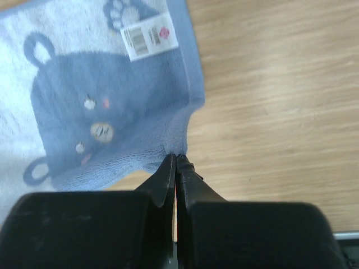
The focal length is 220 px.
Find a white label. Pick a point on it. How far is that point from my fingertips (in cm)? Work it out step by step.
Where the fingertips would meet: at (176, 160), depth ~ 14.9 cm
White label: at (149, 37), depth ~ 20.8 cm
Ahead = object depth - fingertip depth = 20.8 - 14.9 = 5.9 cm
Right of the fingertips ~ -2.7 cm
Down from the fingertips ~ -11.0 cm
Distance = sqrt(ahead**2 + right**2 + down**2) = sqrt(5.9**2 + (-2.7)**2 + (-11.0)**2) = 12.8 cm
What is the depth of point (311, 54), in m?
0.198
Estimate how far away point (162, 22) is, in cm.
20.1
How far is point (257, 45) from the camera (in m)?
0.200
